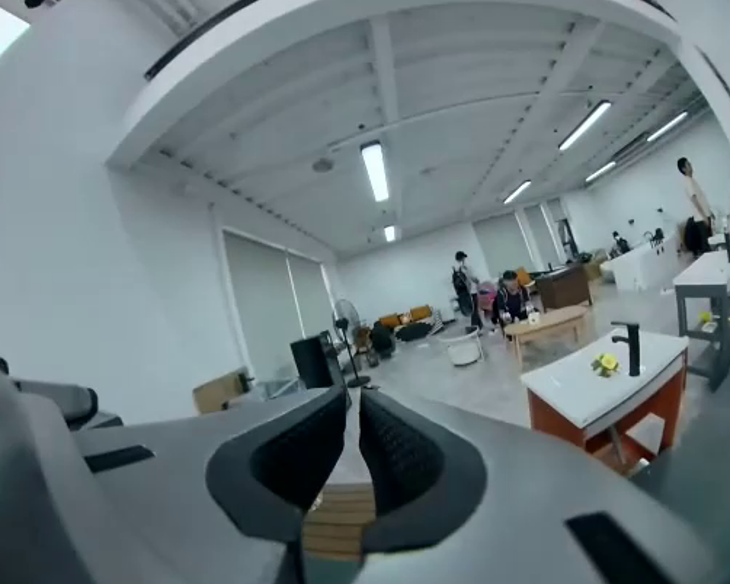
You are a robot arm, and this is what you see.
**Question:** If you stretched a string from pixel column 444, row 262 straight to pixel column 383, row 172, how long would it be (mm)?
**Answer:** About 3157 mm.

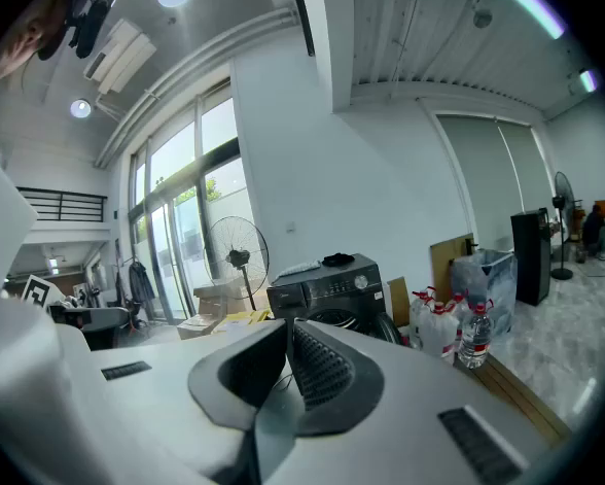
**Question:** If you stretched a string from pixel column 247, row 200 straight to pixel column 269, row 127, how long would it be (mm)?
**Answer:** About 961 mm.

